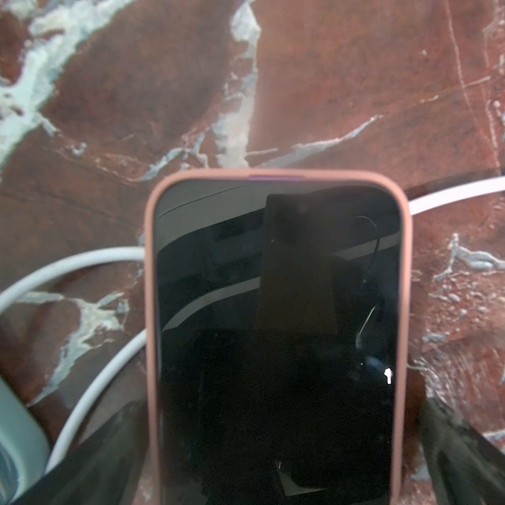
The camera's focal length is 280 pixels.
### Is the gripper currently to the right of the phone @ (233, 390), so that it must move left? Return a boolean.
true

